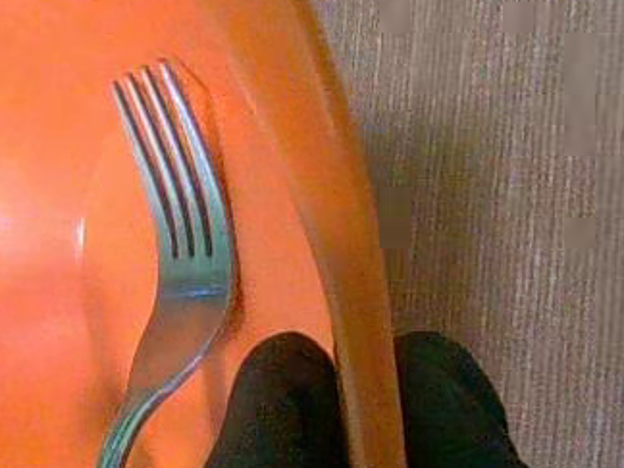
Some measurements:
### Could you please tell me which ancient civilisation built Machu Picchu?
The Inca

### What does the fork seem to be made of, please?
Shiny metal

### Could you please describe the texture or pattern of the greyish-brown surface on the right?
Fine, woven-looking lines

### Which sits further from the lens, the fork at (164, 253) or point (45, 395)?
point (45, 395)

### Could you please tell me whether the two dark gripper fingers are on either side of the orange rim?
Yes, one dark finger is on each side of the orange rim.

